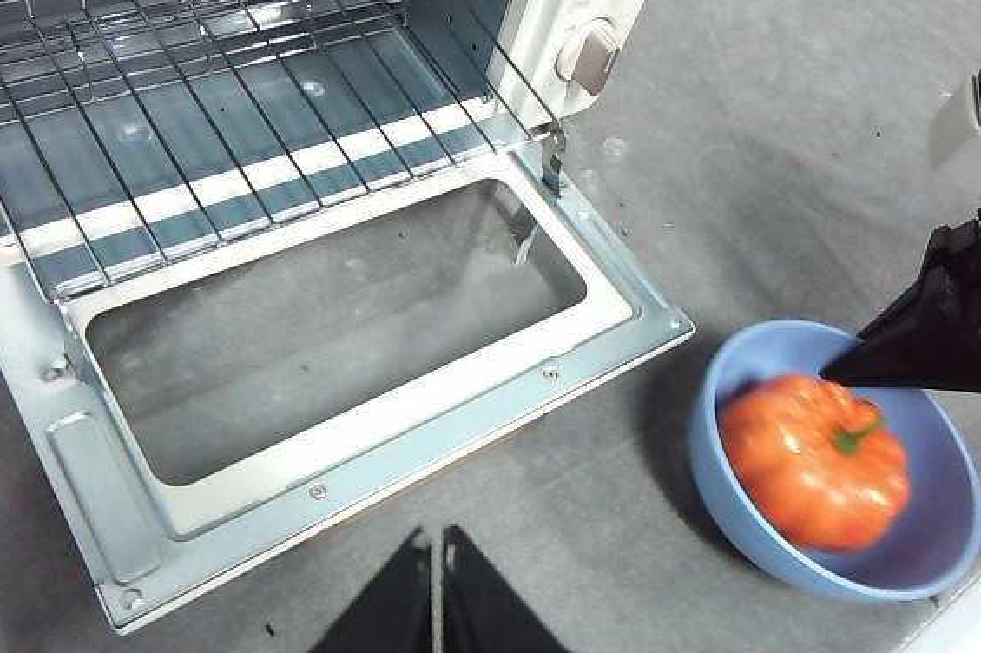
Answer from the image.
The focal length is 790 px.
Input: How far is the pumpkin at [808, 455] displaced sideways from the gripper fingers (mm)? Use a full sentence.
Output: Measured left/right from the fingertips, the pumpkin at [808, 455] sits 167 mm right.
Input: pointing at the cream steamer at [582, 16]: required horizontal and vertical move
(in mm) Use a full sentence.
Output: The alignment correction needed for the cream steamer at [582, 16] in the tool frame is 73 mm right and 95 mm up.
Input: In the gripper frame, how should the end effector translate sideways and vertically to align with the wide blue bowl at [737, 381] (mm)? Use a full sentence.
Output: Aligning the claw with the wide blue bowl at [737, 381] in the gripper frame takes 154 mm right and 82 mm down.
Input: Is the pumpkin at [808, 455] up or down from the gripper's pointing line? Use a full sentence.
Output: In the gripper's own frame, the vertical direction toward the pumpkin at [808, 455] is down.
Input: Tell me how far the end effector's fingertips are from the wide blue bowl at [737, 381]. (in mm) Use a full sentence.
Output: The distance from the fingertips to the wide blue bowl at [737, 381] is 327 mm.
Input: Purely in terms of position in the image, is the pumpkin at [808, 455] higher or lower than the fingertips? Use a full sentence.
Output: The pumpkin at [808, 455] is higher in the image.
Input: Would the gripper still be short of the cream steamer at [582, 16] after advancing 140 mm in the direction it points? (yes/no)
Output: yes
